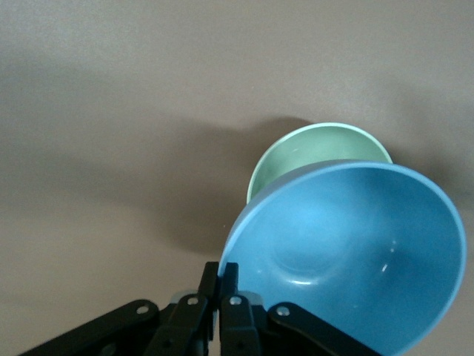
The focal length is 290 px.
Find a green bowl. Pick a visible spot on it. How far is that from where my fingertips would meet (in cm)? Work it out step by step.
Where the fingertips would meet: pixel (221, 289), depth ≈ 16.4 cm
Green bowl: pixel (326, 141), depth ≈ 26.5 cm
Forward = object depth - fingertip depth = 26.5 - 16.4 = 10.1 cm
Right of the fingertips ≈ 9.1 cm
Down from the fingertips ≈ -9.9 cm
Straight-line distance = sqrt(forward^2 + right^2 + down^2) = sqrt(10.1^2 + 9.1^2 + (-9.9)^2) = 16.8 cm
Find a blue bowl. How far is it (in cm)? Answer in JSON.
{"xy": [358, 242], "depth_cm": 18.7}
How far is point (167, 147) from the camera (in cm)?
27.9
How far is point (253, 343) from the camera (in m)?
0.087
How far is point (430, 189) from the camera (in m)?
0.134
